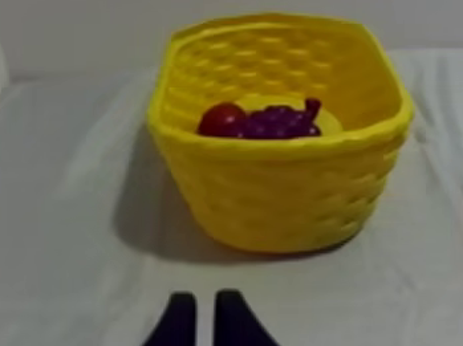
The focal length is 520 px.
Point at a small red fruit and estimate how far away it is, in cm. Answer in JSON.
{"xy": [220, 119], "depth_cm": 47.2}
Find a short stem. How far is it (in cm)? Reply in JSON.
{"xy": [315, 106], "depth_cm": 46.5}
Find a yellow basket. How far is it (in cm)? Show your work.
Position in the image: (276, 198)
Edges: (148, 123), (402, 143)
Span in the image = √((402 − 148)² + (143 − 123)²) = 255 px
Actual span ≈ 17.6 cm
Distance = focal length × actual span / span in the image = 520 × 17.6 / 255 = 35.9 cm
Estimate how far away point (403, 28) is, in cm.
63.8
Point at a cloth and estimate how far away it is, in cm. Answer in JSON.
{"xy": [12, 271], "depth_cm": 41.9}
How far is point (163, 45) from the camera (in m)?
0.686
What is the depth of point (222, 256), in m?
0.399
